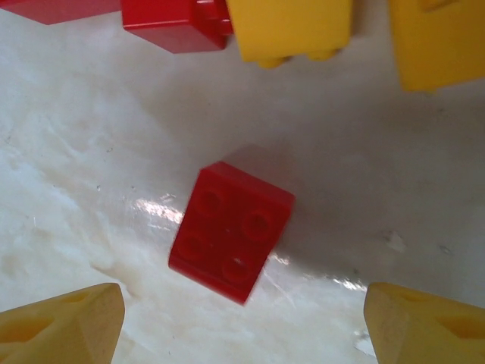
How far the fingers are from the lone red brick seen at x=231, y=220? Answer: 2.5 cm.
